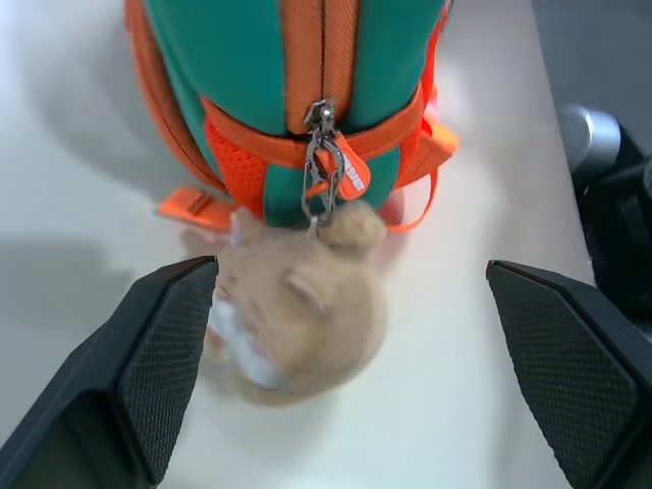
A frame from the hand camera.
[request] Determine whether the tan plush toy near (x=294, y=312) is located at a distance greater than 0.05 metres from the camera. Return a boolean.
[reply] True
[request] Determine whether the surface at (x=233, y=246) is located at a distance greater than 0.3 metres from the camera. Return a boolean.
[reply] False
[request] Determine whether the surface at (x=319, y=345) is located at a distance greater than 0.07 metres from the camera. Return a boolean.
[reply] True
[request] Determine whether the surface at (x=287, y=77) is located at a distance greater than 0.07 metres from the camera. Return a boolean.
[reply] True
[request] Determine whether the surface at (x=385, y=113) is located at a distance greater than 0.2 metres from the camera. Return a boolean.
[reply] False
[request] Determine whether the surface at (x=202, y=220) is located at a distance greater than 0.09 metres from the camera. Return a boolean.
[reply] True
